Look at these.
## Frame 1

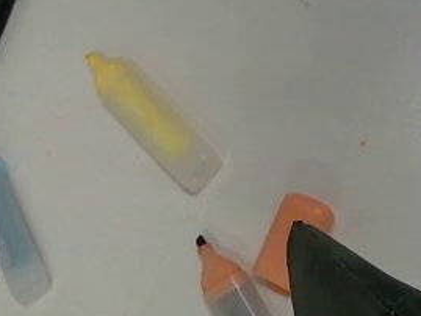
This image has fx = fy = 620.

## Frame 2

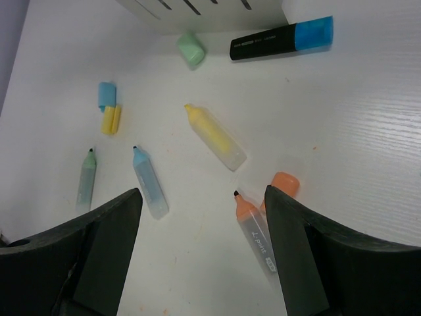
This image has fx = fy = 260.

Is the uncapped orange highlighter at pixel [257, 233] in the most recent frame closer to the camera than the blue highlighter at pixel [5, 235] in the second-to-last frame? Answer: yes
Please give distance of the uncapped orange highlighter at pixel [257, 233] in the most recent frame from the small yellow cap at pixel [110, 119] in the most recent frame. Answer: 0.260 m
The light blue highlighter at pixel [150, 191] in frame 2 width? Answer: 0.024 m
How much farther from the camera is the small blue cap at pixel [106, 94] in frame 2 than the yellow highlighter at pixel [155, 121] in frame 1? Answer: 0.070 m
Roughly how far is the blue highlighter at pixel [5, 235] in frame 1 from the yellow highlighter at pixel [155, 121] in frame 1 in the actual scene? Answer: 0.110 m
